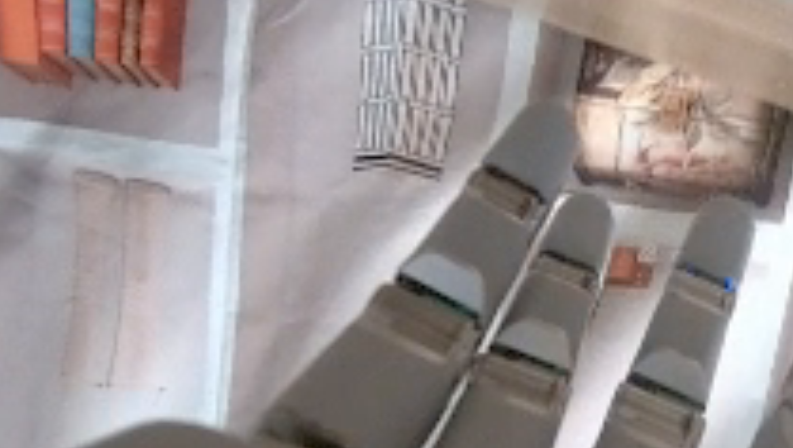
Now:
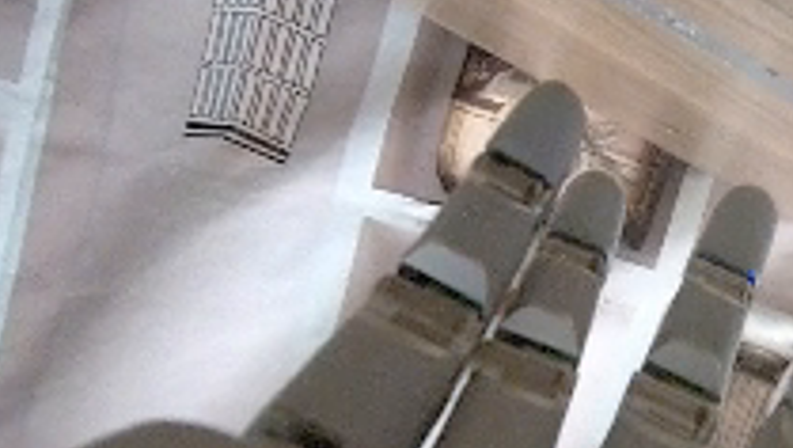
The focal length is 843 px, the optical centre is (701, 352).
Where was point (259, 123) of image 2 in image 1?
[414, 147]
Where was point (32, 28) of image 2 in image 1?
[222, 98]
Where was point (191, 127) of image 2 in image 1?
[358, 160]
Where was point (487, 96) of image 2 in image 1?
[606, 85]
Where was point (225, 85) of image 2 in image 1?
[381, 118]
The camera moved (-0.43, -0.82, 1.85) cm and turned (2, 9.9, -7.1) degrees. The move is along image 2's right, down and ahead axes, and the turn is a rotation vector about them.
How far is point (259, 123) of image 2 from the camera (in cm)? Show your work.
Same point in image 1: (414, 147)
Lens distortion: small, but non-square pixels can throw off triangulation
Depth by eye: about 48.6 cm
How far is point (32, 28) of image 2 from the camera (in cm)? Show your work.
Same point in image 1: (222, 98)
Lens distortion: small, but non-square pixels can throw off triangulation
Depth by eye: about 46.9 cm
